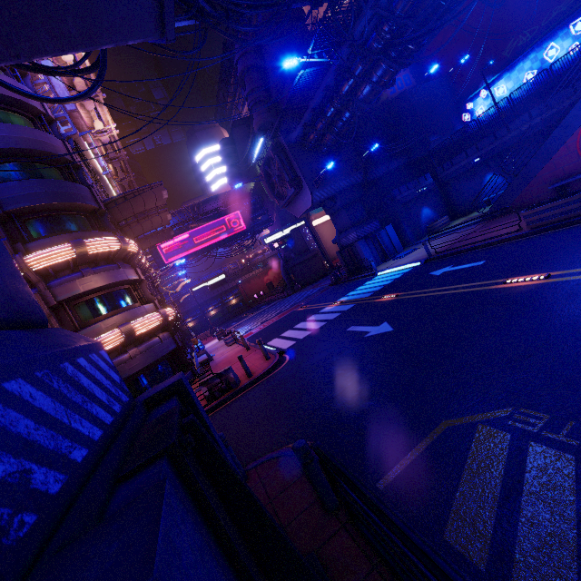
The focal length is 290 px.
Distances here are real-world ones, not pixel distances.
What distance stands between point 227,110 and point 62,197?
69.6 metres

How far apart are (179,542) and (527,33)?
122ft

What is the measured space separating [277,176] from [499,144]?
17702mm

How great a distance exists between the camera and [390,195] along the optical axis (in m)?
27.5

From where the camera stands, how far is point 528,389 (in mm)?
4715

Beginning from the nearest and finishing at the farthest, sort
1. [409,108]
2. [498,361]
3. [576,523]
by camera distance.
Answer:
[576,523]
[498,361]
[409,108]

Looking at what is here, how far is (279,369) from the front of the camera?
12.2 m

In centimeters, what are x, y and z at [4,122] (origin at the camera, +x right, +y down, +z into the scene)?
(-1462, -860, 1483)

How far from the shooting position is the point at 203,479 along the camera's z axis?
2.46 m

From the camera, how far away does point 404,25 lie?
14.1m

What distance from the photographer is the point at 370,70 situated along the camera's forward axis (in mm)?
16812

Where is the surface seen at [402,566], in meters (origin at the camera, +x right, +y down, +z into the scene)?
(1.06, 2.61, 2.74)

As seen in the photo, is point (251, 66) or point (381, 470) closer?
point (381, 470)

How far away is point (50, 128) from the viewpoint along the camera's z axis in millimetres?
17250

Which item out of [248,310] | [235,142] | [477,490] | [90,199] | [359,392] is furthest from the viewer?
[248,310]

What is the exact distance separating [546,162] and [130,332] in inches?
934

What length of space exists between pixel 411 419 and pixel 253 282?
60.8 meters

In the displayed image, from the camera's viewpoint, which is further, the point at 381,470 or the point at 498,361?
the point at 498,361

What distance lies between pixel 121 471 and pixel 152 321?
14.8 meters

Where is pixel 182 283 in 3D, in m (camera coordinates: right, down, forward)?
(-7.98, -0.51, 21.56)

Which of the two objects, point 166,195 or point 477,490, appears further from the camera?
point 166,195

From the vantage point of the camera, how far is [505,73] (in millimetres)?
25516

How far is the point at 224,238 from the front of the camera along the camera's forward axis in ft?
135
